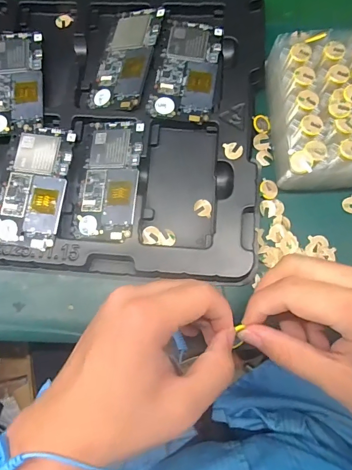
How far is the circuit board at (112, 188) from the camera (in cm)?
37.6
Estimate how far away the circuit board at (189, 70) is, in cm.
39.5
